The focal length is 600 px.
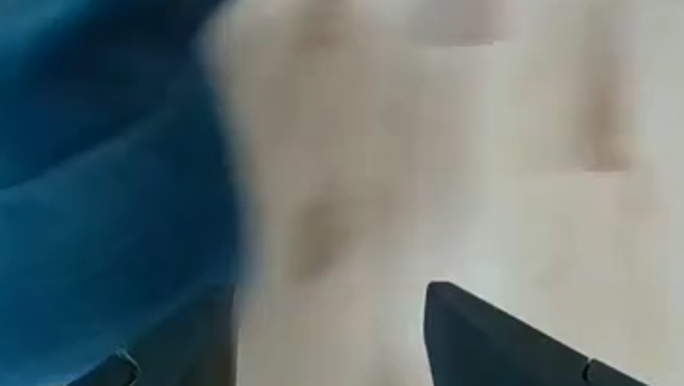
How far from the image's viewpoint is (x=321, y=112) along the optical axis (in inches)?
10.75

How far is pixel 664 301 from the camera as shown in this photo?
0.698ft

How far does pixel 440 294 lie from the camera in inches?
4.00

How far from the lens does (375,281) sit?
0.757 ft

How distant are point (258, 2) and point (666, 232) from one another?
215 millimetres

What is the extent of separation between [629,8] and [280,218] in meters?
0.179

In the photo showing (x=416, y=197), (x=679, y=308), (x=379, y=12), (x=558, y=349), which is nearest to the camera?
(x=558, y=349)

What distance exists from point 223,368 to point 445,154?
18.2 cm

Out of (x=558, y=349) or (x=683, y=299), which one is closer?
(x=558, y=349)

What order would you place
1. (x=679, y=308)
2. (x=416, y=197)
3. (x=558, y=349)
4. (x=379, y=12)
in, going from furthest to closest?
1. (x=379, y=12)
2. (x=416, y=197)
3. (x=679, y=308)
4. (x=558, y=349)

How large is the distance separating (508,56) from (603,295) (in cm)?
11.3

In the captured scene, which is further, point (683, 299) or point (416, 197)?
point (416, 197)

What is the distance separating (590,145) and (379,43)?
0.343ft

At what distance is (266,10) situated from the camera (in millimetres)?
311

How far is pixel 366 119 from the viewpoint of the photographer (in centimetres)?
26.8

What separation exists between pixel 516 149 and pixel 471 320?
172 millimetres

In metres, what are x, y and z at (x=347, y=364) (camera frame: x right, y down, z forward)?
(0.001, 0.062, 0.217)

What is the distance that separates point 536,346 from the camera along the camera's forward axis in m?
0.081

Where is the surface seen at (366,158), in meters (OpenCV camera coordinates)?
(0.009, -0.014, 0.258)

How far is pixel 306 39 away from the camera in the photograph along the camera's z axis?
296 mm

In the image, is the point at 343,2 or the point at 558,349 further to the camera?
the point at 343,2

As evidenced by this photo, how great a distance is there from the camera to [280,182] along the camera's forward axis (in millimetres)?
258

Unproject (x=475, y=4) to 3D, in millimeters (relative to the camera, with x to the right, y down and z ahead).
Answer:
(62, -88, 291)
